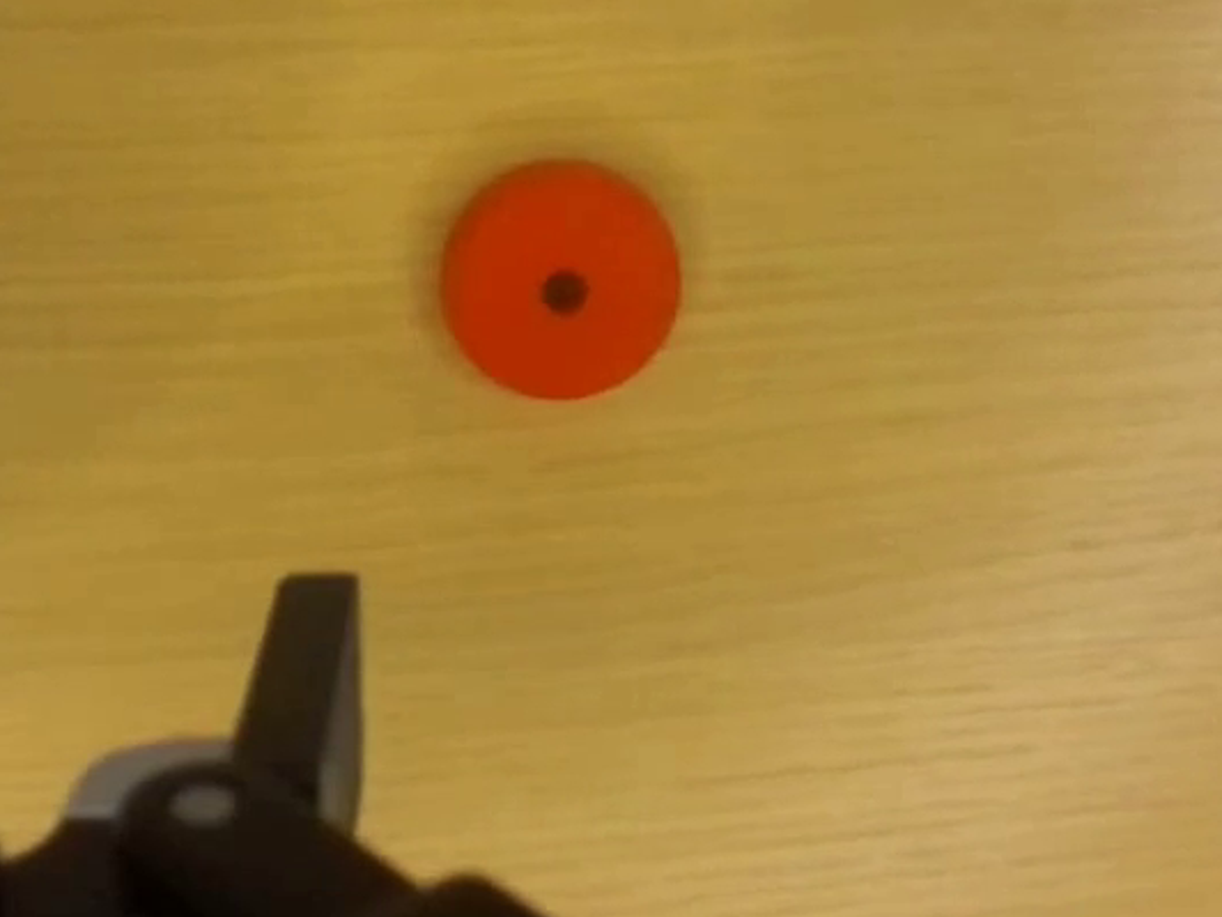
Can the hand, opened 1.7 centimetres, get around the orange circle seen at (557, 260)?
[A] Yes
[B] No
[B]
